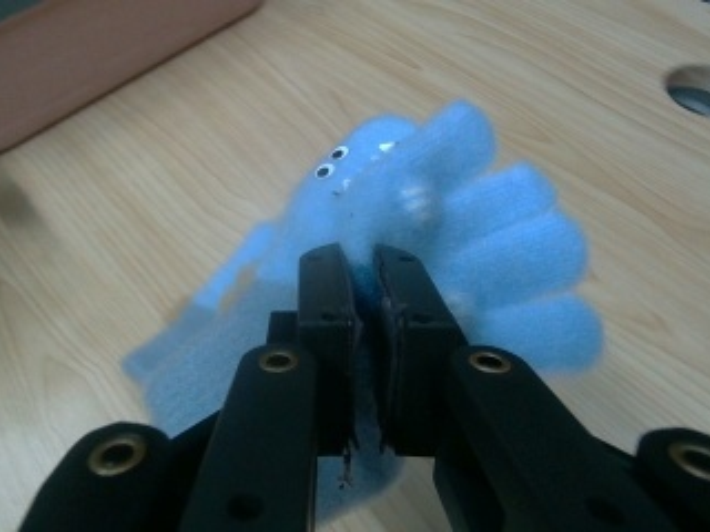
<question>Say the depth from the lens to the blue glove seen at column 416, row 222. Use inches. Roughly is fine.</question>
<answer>The depth is 4 in.</answer>
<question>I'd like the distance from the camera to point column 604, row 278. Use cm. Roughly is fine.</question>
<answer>The camera is 25 cm from point column 604, row 278.</answer>
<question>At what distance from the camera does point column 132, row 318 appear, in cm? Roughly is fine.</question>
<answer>Close to 23 cm.</answer>
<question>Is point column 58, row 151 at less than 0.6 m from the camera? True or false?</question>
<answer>true</answer>
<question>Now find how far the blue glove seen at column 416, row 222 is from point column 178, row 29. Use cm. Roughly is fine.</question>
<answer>29 cm or so.</answer>
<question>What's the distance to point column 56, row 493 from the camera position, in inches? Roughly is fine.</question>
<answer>Around 2 in.</answer>
